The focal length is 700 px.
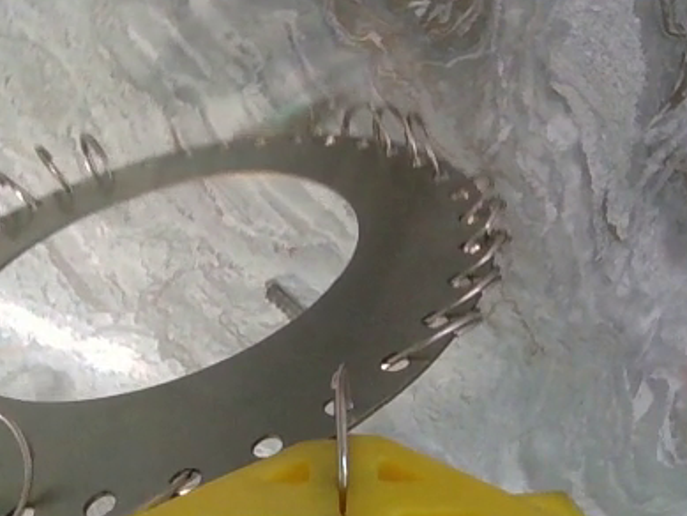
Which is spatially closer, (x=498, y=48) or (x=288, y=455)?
(x=288, y=455)

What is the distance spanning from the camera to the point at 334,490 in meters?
0.076

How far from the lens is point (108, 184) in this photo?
0.238m

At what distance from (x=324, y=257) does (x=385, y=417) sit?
0.348ft

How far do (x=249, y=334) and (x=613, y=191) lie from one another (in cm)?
21.3

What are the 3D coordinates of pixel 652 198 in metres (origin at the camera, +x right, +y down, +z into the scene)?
(0.175, -0.034, 0.395)

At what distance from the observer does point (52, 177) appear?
22.7cm

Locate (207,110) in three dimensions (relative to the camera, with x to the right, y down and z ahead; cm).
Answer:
(-4.9, -5.3, 24.4)

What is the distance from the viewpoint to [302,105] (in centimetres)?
26.2

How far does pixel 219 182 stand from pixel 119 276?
5.1 cm

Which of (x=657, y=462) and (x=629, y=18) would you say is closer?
(x=629, y=18)

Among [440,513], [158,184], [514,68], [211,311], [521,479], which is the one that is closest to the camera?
[440,513]

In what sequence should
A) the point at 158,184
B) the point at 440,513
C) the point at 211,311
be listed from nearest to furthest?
the point at 440,513
the point at 158,184
the point at 211,311

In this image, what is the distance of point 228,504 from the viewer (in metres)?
0.074

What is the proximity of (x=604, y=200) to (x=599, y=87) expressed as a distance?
0.066m

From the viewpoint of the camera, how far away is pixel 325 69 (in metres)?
0.260

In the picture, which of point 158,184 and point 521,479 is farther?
point 521,479

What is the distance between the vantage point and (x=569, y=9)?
1.007ft

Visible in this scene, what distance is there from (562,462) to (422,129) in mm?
273

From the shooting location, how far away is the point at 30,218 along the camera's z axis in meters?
0.229

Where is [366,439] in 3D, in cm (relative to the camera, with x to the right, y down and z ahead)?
(0.3, 2.3, 8.9)

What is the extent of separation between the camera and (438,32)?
0.278m

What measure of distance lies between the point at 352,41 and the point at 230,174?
6.9 cm
